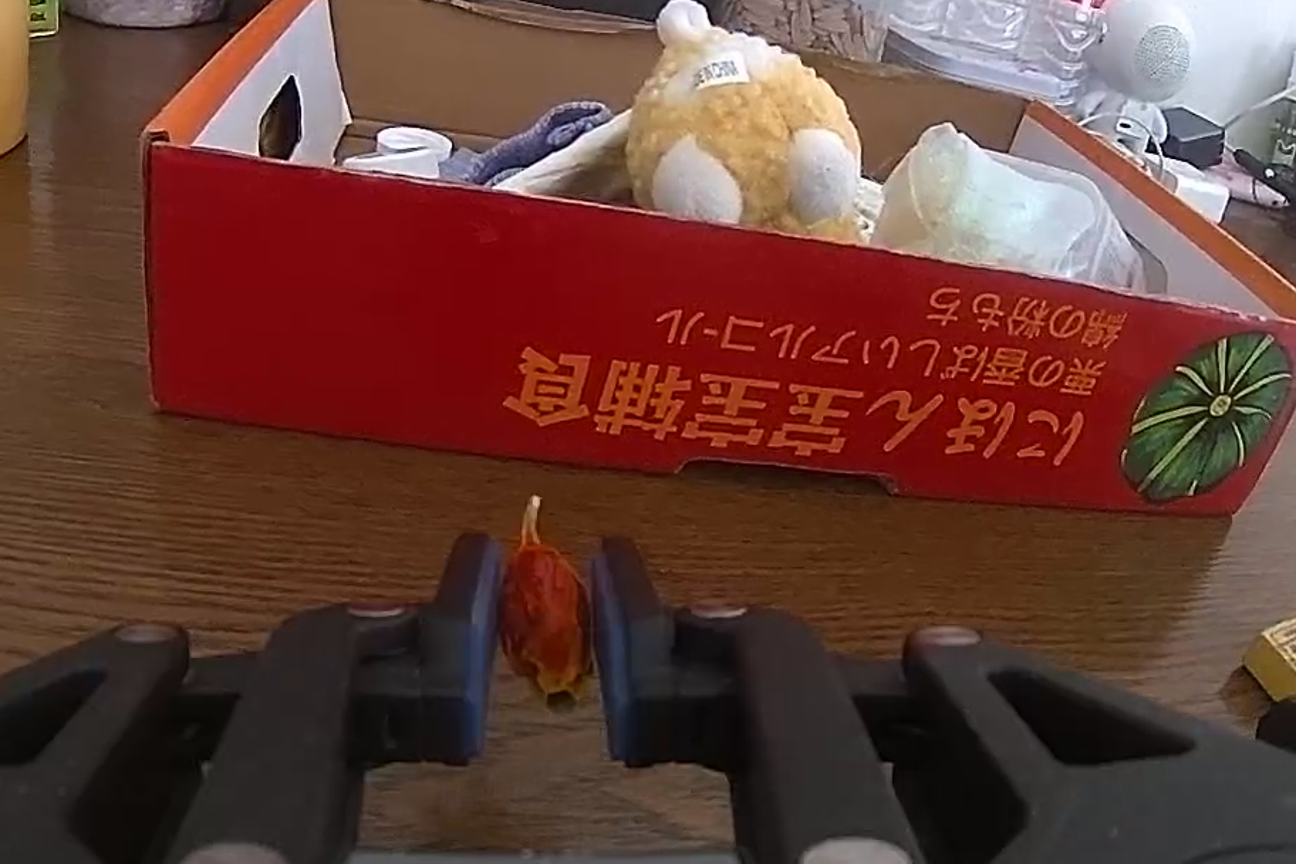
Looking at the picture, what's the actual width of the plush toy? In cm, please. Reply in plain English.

A grasp on the plush toy requires a jaw opening of about 5.0 cm.

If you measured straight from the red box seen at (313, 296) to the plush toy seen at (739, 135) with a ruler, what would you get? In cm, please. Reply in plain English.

Measured point to point, the red box seen at (313, 296) and the plush toy seen at (739, 135) are 9.9 cm apart.

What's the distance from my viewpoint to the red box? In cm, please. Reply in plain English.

The depth at the red box is 23.1 cm.

